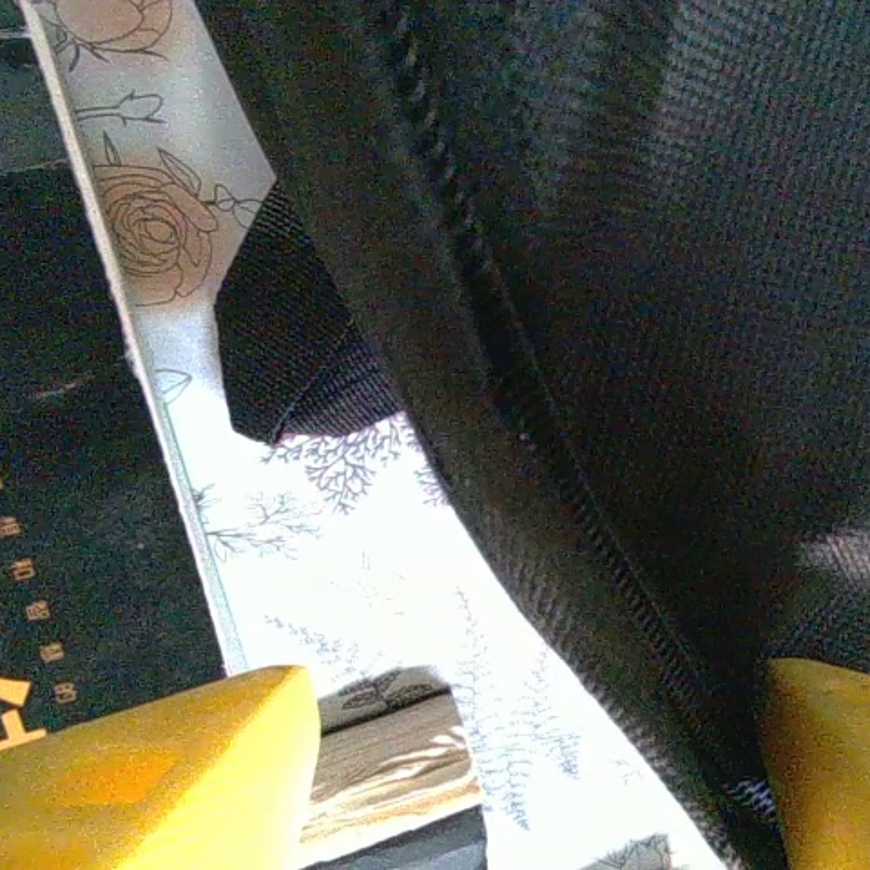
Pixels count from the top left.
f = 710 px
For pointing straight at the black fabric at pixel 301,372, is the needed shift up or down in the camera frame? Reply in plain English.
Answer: Camera frame says up.
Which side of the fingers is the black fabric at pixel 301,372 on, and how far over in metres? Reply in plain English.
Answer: I'd say 0.044 metres to the left.
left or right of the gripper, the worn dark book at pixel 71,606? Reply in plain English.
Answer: The answer is left.
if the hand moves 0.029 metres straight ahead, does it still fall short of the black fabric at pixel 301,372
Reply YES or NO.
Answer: YES.
